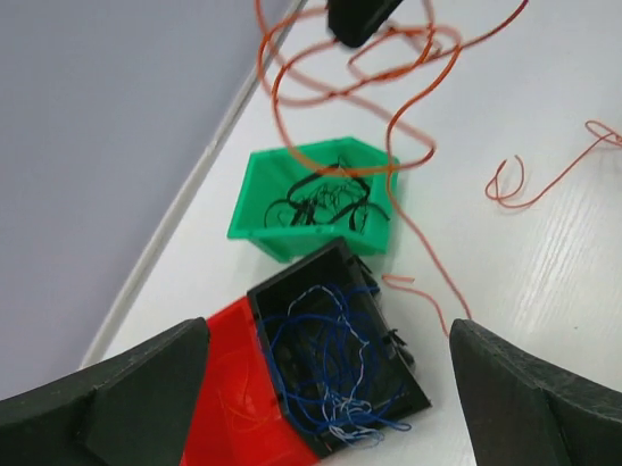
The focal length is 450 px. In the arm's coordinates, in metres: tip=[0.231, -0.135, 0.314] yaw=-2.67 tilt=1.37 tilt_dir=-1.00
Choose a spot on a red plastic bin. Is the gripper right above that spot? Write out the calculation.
Red plastic bin: pixel (242, 448)
Going straight down, the gripper lands at: (485, 432)
Offset right in the image: about -0.258 m
Offset up in the image: about -0.003 m
Image right, in the arm's axes = (cos(yaw), sin(yaw)) = (cos(-2.67), sin(-2.67)) = (-0.891, -0.454)
Image up, in the arm's axes = (-sin(yaw), cos(yaw)) = (0.454, -0.891)
Move = offset right * image right + offset up * image up = -0.258 * (-0.891, -0.454) + (-0.003) * (0.454, -0.891) = (0.229, 0.120) m
New position = tip + move = (0.231, -0.135) + (0.229, 0.120) = (0.460, -0.015) m
Distance to move = sqrt(0.229^2 + 0.120^2) = 0.259 m
Lined up (within 0.02 m)? 0.259 >= 0.02, so no
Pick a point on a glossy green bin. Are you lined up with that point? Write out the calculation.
Glossy green bin: pixel (275, 171)
Going straight down, the gripper lands at: (485, 432)
Offset right in the image: about -0.204 m
Offset up in the image: about 0.320 m
Image right, in the arm's axes = (cos(yaw), sin(yaw)) = (cos(-2.67), sin(-2.67)) = (-0.891, -0.454)
Image up, in the arm's axes = (-sin(yaw), cos(yaw)) = (0.454, -0.891)
Move = offset right * image right + offset up * image up = -0.204 * (-0.891, -0.454) + 0.320 * (0.454, -0.891) = (0.327, -0.193) m
New position = tip + move = (0.231, -0.135) + (0.327, -0.193) = (0.558, -0.328) m
Distance to move = sqrt(0.327^2 + (-0.193)^2) = 0.380 m
Lined up (within 0.02 m)? 0.380 >= 0.02, so no
